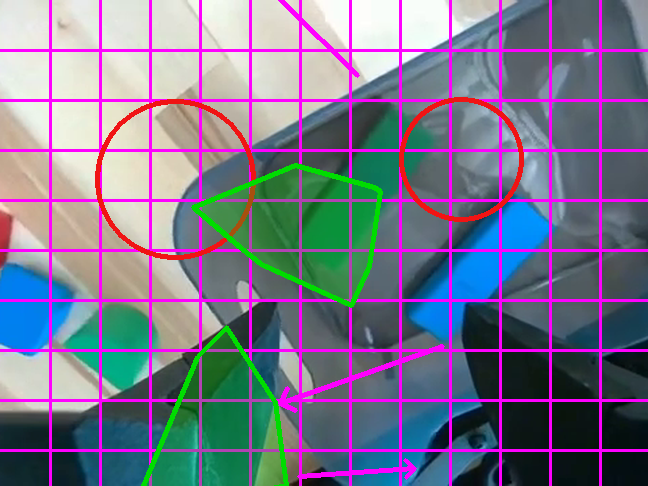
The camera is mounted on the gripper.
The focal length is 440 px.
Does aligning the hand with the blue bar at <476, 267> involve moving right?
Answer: yes
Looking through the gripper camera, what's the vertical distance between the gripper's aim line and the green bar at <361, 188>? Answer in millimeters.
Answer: In the tool frame, the up-or-down offset from the tool line to the green bar at <361, 188> is 12 mm up.
